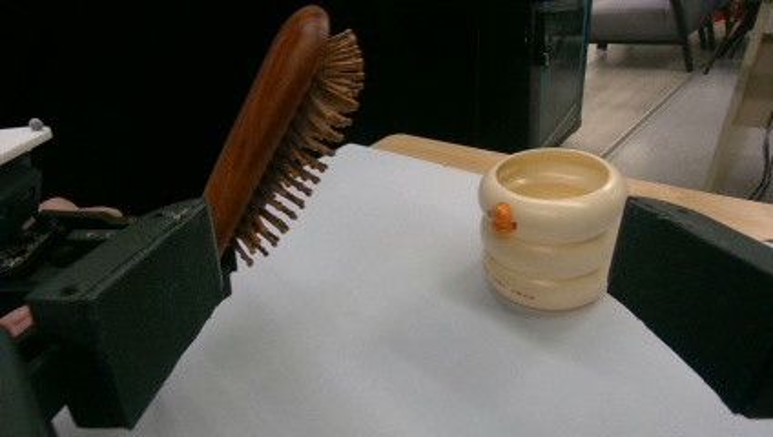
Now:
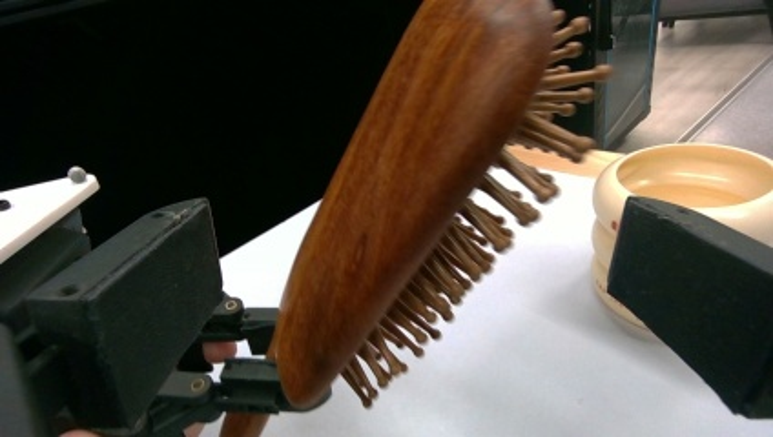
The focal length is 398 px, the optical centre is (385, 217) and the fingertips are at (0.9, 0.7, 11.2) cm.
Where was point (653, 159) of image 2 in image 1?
[531, 161]
